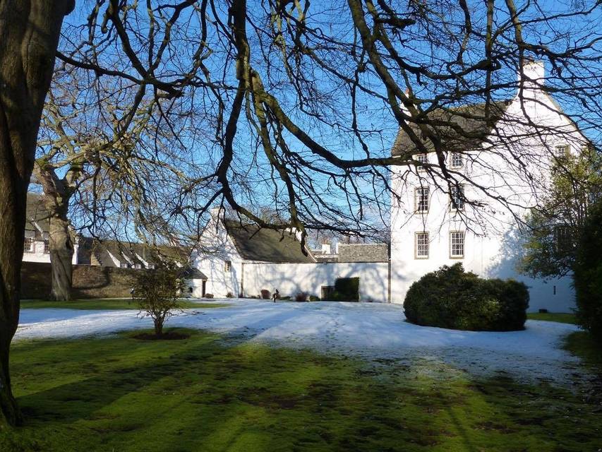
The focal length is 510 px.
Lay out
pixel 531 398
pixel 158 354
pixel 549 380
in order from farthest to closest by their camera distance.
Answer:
1. pixel 158 354
2. pixel 549 380
3. pixel 531 398

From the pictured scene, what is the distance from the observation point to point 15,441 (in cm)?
396

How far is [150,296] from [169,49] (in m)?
6.05

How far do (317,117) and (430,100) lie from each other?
8.93 feet

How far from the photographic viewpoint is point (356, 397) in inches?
257

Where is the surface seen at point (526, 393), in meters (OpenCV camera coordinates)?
(3.09, 2.30, 7.04)

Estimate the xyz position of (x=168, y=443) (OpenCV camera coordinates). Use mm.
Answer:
(-1138, 1868, 4417)

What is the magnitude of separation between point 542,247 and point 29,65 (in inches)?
866

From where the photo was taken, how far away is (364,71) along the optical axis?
6710 mm

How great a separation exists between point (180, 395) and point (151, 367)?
86.3 inches

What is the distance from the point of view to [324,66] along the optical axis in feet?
23.9

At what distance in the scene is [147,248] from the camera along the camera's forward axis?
55.0 feet

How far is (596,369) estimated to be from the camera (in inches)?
346

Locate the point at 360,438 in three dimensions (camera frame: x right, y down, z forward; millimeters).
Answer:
(552, 1974, 4782)

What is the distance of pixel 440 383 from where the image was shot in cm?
751

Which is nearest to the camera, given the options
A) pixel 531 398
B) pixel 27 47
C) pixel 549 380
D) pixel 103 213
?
pixel 27 47

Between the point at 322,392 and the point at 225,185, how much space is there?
11.3 feet

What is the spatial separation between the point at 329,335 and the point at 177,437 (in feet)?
29.4

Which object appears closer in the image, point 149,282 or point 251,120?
point 251,120

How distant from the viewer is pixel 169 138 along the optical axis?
10979 millimetres

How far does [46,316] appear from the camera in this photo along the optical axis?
1773cm

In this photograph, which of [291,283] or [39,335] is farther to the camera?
[291,283]

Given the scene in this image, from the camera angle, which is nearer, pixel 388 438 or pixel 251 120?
pixel 388 438
